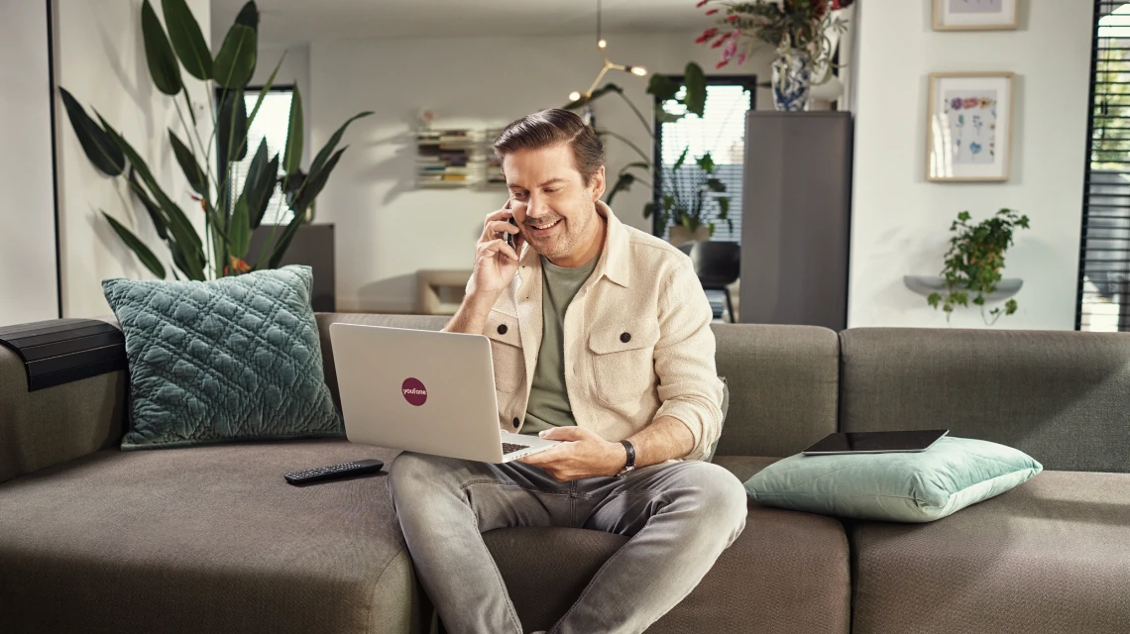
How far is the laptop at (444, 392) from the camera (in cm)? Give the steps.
Edge pixels: (344, 422), (558, 442)
True size across the line of sight ≈ 36.4 cm
Size in the image = sqrt((558 - 344)^2 + (442 - 422)^2) = 215 px
Focal length ≈ 940 px
Distance = focal length * true size / size in the image = 940 * 36.4 / 215 = 159.1 cm
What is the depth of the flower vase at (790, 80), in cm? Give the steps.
Edge pixels: (790, 49), (790, 111)
True size across the line of sight ≈ 26.2 cm
Size in the image = 111 - 49 = 62 px
Distance = focal length * true size / size in the image = 940 * 26.2 / 62 = 397.2 cm
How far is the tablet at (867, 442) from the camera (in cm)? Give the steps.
Edge pixels: (803, 453), (948, 431)
True size across the line of sight ≈ 30.3 cm
Size in the image = sqrt((948 - 803)^2 + (453 - 431)^2) = 147 px
Distance = focal length * true size / size in the image = 940 * 30.3 / 147 = 193.8 cm
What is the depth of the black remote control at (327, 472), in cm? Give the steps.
Edge pixels: (286, 481), (383, 463)
True size across the line of sight ≈ 20.5 cm
Size in the image = sqrt((383 - 286)^2 + (481 - 463)^2) = 99 px
Distance = focal length * true size / size in the image = 940 * 20.5 / 99 = 194.6 cm
